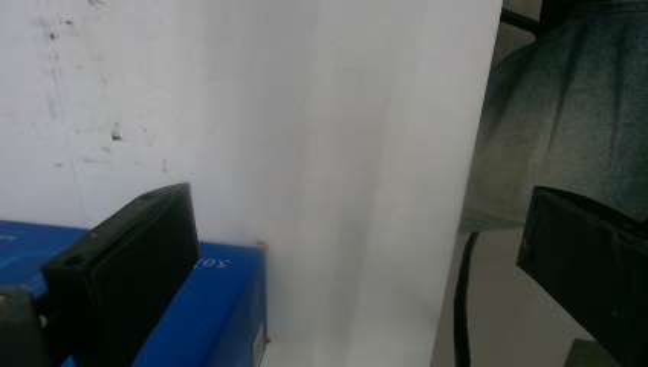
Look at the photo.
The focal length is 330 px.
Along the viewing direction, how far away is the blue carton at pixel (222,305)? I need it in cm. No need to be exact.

roughly 20 cm

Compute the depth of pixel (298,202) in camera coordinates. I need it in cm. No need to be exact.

roughly 24 cm

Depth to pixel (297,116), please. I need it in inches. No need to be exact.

roughly 9 in

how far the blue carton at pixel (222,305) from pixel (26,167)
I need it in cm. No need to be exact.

roughly 20 cm

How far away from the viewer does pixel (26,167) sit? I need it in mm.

roughly 259 mm

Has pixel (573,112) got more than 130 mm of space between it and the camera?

yes

